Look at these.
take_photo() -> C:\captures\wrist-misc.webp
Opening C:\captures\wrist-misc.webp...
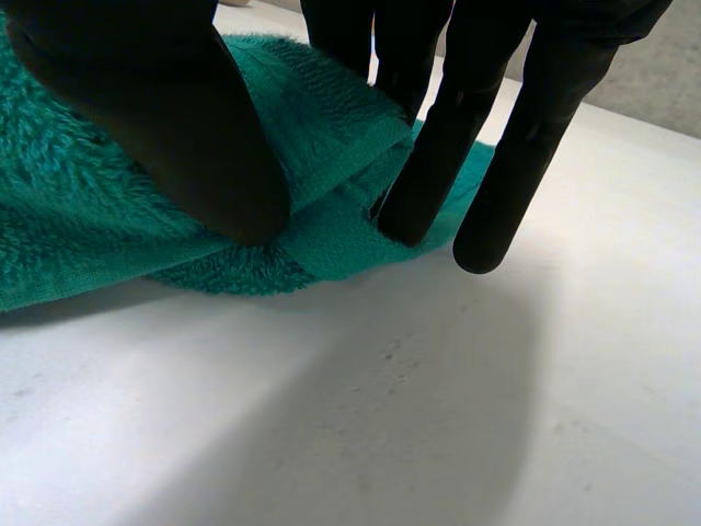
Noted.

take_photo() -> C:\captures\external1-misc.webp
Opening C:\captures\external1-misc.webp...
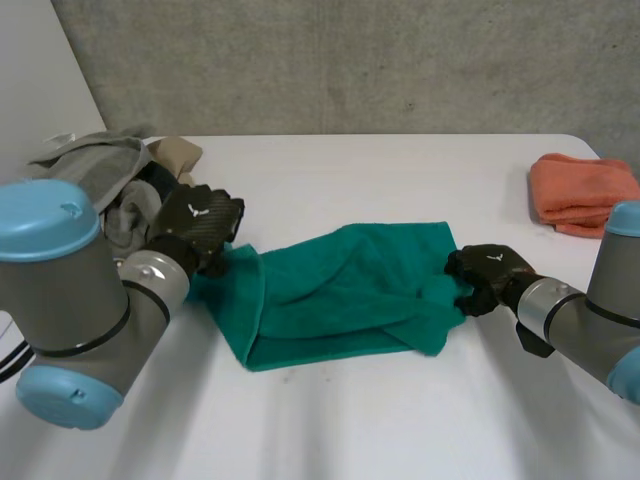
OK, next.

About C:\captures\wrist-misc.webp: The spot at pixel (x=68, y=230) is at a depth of 0.112 metres.
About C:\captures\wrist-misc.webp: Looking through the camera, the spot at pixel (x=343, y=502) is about 0.091 metres away.
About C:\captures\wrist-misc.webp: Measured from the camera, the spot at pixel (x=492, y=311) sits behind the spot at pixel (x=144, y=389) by 0.048 metres.
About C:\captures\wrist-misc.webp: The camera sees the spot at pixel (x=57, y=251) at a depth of 0.112 metres.
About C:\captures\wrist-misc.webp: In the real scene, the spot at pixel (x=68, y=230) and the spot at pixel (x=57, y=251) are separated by 0.006 metres, point to point.
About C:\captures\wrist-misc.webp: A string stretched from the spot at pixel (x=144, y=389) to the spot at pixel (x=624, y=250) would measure 0.215 metres.
